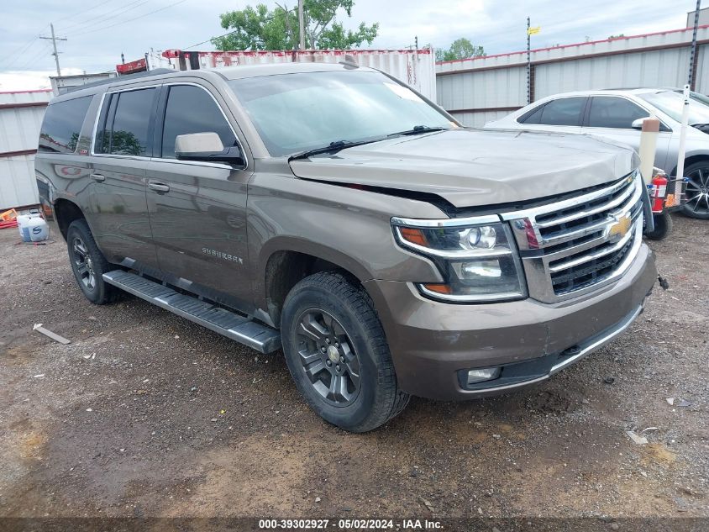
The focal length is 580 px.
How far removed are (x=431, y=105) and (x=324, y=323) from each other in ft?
7.35

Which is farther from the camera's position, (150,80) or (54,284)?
(54,284)

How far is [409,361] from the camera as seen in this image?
8.76 feet

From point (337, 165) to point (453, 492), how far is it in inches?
67.6

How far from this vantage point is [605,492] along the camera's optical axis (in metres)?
2.63

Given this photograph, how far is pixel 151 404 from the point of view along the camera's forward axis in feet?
12.5

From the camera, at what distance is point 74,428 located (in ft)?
11.9

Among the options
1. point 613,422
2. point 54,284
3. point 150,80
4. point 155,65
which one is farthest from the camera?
point 155,65

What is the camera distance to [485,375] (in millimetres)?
2673

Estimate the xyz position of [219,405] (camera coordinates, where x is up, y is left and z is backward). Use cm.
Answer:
(-90, 87, -373)

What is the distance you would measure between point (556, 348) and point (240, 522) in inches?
65.1

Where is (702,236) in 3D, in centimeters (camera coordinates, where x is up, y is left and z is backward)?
(35, -412, -681)

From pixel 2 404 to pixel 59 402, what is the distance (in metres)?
0.44

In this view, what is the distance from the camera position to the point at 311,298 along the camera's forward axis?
3.12m

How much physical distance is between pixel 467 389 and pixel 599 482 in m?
0.77

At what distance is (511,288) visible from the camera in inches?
101

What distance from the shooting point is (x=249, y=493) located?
9.31ft

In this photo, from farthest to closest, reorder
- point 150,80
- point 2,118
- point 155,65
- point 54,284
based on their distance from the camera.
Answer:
point 2,118 > point 155,65 > point 54,284 > point 150,80

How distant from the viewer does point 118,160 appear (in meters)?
4.68

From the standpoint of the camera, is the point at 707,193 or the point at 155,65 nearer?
the point at 707,193

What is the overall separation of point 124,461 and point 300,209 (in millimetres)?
1709

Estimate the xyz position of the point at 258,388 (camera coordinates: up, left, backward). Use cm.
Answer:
(-83, 65, -390)

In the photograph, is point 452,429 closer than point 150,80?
Yes
